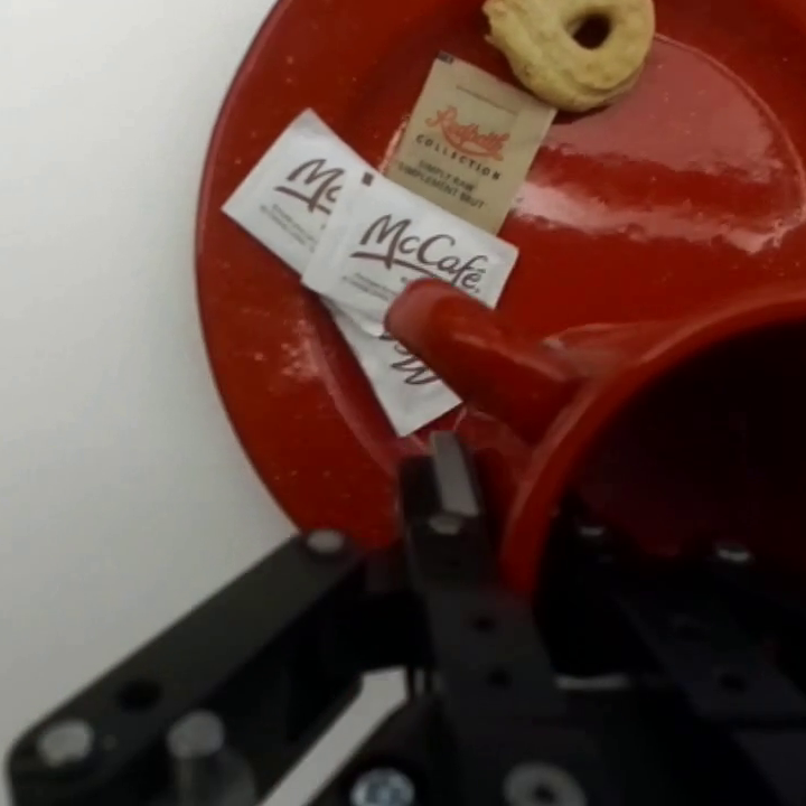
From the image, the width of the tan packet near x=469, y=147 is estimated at 4.2 centimeters.
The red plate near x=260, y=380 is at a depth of 26.1 centimeters.
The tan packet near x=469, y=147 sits 26.6 centimeters from the camera.
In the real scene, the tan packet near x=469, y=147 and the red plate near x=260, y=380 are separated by 10.2 centimeters, point to point.
